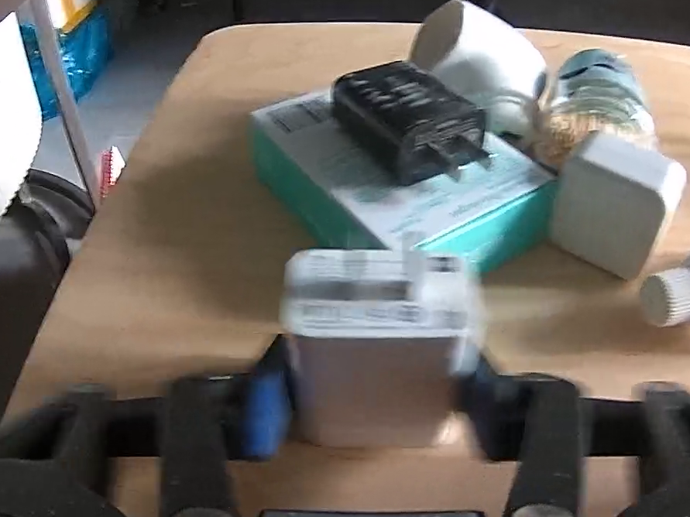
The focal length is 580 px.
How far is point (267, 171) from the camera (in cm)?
21.4
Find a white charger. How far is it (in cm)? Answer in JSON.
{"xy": [619, 190], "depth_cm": 16.7}
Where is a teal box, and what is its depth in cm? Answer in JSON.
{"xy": [491, 215], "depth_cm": 16.9}
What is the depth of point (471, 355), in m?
0.117
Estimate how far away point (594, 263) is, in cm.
18.6
